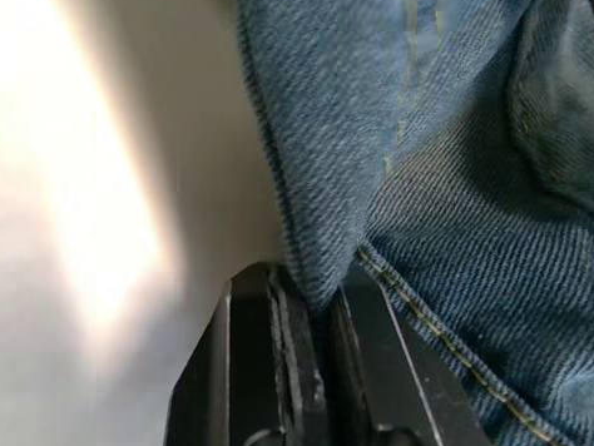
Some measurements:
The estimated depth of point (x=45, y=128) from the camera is 3.2 inches.
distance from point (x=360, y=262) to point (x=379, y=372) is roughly 1.6 inches
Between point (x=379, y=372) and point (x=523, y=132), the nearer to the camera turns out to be point (x=379, y=372).
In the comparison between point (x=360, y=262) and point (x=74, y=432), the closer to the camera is point (x=74, y=432).
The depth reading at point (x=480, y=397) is 3.4 inches.
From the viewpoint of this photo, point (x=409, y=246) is 4.0 inches away.
